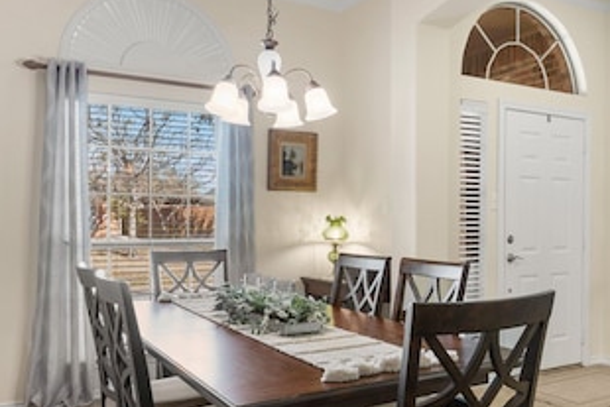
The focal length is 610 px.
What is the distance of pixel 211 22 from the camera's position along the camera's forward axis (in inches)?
177

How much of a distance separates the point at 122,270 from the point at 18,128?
3.58 ft

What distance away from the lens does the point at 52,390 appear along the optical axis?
3833 mm

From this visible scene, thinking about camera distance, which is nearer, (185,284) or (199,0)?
(185,284)

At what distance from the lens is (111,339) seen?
2.09 m

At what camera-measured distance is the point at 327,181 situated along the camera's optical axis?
490 cm

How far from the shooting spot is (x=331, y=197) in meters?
4.92

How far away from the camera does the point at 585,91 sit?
16.0 ft

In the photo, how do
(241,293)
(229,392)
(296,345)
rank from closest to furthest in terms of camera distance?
(229,392), (296,345), (241,293)

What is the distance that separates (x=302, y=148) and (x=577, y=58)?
234 cm

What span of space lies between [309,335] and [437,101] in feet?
7.16

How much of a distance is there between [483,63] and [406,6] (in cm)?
84

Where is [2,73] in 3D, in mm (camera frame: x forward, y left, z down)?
(3912, 1806, -776)

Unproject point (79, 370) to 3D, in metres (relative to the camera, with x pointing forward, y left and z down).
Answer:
(3.94, 1.39, 1.05)

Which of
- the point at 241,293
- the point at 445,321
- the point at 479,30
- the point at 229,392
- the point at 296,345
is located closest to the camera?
the point at 445,321

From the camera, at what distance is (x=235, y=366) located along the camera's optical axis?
6.35 ft

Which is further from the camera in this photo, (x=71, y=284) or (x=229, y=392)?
(x=71, y=284)

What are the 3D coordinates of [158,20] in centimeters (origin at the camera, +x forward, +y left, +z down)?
(435, 99, -124)

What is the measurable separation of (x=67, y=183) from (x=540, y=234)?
11.1 ft

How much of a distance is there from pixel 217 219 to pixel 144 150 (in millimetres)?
679

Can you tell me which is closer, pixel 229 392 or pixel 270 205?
pixel 229 392

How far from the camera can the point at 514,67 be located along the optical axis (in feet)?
15.2

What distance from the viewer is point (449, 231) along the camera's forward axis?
429 centimetres
